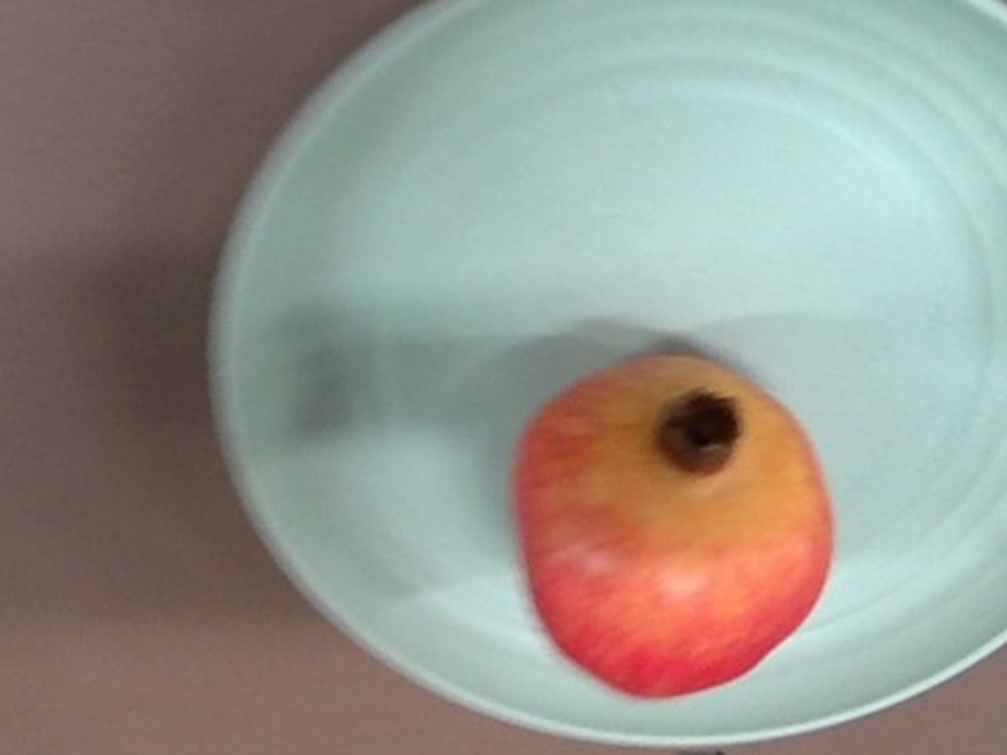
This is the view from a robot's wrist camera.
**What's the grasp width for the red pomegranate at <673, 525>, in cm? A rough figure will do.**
7 centimetres wide.

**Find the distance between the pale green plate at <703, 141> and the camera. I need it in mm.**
241 millimetres from the camera.

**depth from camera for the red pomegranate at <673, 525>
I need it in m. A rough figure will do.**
Maybe 0.23 metres.

